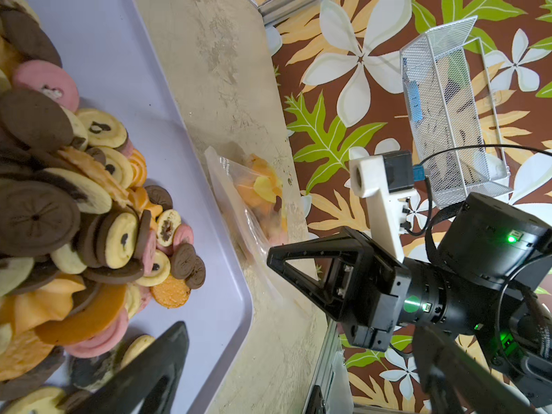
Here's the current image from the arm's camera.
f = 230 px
Query: What left/right and up/down correction puts the lilac tray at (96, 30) dead ahead of the jaws?
A. 16.2 cm left / 12.0 cm up
B. 16.2 cm right / 12.0 cm up
C. 16.2 cm right / 12.0 cm down
D. 16.2 cm left / 12.0 cm down
Result: A. 16.2 cm left / 12.0 cm up
Query: How far is the lilac tray beyond where the jaws currently end, along the gripper axis?
A. 8.8 cm
B. 15.7 cm
Result: B. 15.7 cm
